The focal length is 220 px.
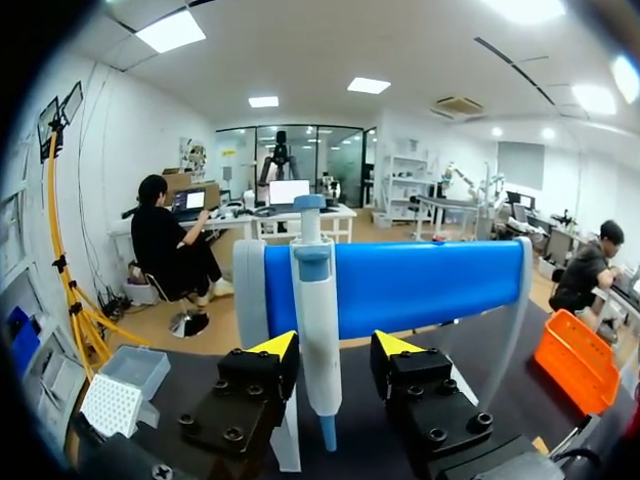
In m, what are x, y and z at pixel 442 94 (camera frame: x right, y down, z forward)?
(1.967, -2.464, 2.578)

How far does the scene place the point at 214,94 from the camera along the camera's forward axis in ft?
9.831

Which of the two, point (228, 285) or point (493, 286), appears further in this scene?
point (228, 285)

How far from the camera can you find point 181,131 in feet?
10.015

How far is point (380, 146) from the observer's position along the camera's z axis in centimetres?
437.1

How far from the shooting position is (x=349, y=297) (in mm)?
141

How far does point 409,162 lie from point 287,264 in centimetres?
487.4

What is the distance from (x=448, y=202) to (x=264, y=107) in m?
4.346

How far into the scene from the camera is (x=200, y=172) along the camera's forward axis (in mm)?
4080

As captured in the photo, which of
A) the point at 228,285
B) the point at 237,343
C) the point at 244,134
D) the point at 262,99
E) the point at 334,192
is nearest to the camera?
the point at 237,343

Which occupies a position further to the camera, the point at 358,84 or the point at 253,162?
the point at 253,162

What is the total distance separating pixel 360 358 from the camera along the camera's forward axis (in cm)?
35.1

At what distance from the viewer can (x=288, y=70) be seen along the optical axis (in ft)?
8.096

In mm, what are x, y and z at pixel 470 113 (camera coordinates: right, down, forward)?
(2842, -2539, 2925)

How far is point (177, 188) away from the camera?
2.777 metres

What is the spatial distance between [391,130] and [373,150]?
1.264 meters

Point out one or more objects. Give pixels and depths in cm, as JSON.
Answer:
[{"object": "pipette", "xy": [306, 304], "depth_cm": 11.1}]

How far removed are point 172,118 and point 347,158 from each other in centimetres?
438.9
